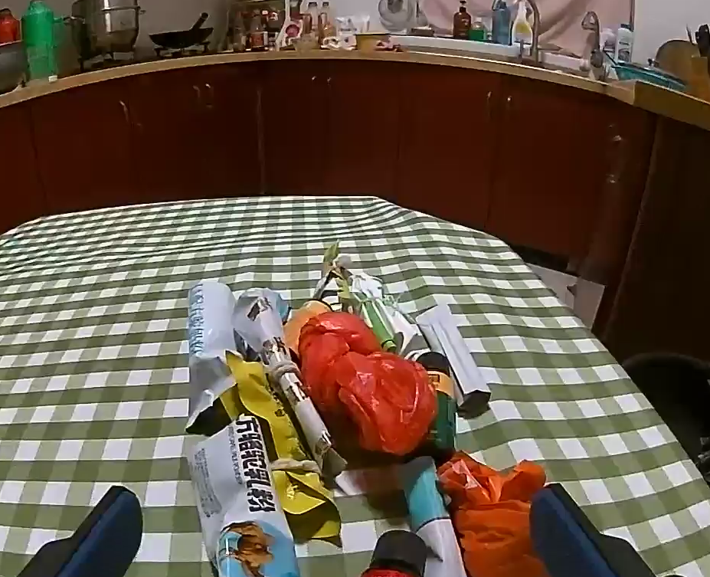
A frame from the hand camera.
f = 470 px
Could you estimate how far the red bag seen at x=363, y=392 is from the camera? Use cm. Round it. Return JSON. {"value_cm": 19}
In the actual world, the yellow wrapper seen at x=276, y=446 is how far from the crumpled orange bag seen at x=498, y=522? Use cm. Round it. Return JSON. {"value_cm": 10}
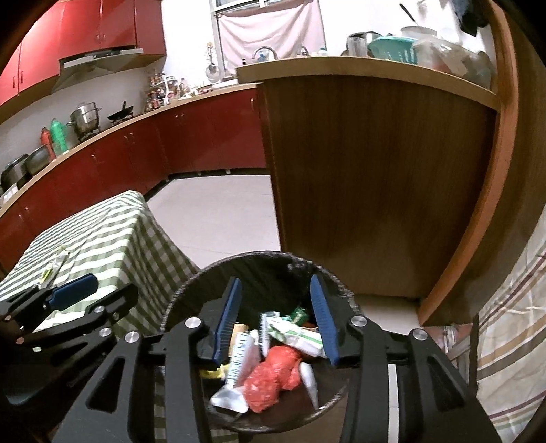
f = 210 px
Could you estimate how far the red bag seen at x=275, y=377 is from the camera? Use cm. Round it. Return JSON. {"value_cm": 18}
In the actual world, point x=149, y=130 is how far from point x=337, y=180? Use cm. Round it. Return JSON. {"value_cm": 187}
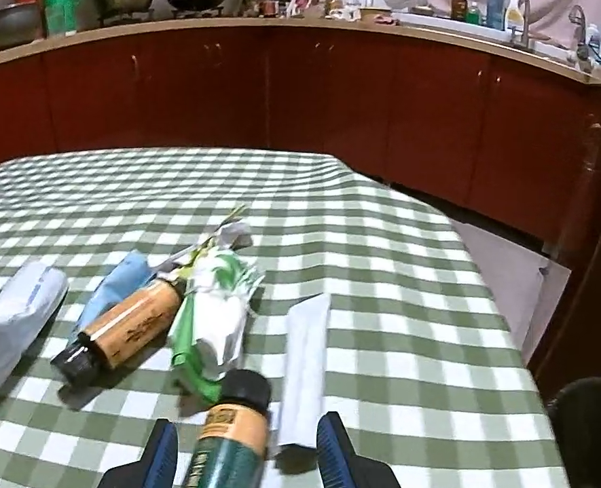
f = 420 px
Could you estimate how far the white pouch seen at x=16, y=322 is from the camera? Use cm. Round it. Return JSON. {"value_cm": 17}
In the actual world, the white tube seen at x=303, y=366 is how far from the green bottle seen at x=223, y=472? Use cm. Round it. Return JSON. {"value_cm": 6}
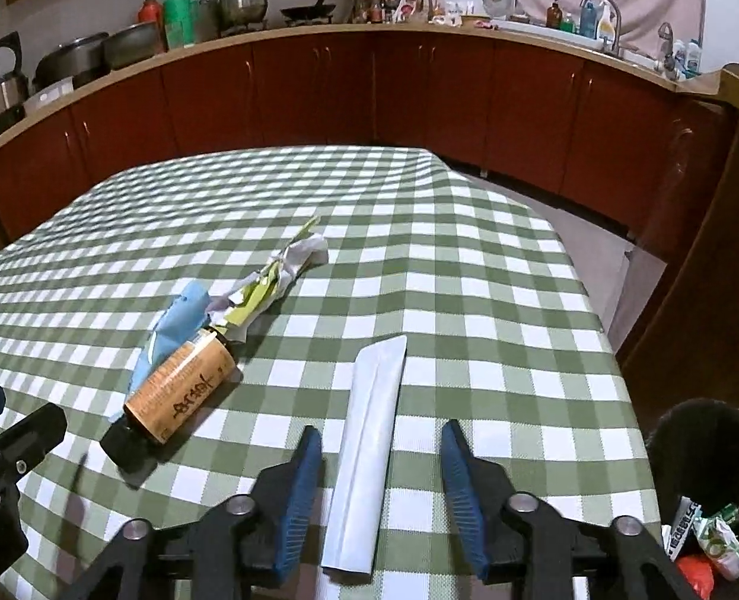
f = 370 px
Could you estimate how far the table seen at x=494, y=315 is from the camera? Use cm. Round it. Return JSON. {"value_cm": 17}
In the actual world, point x=427, y=342 is how far from the long white packet seen at x=366, y=451? Use cm. Round it. Return JSON. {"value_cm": 6}
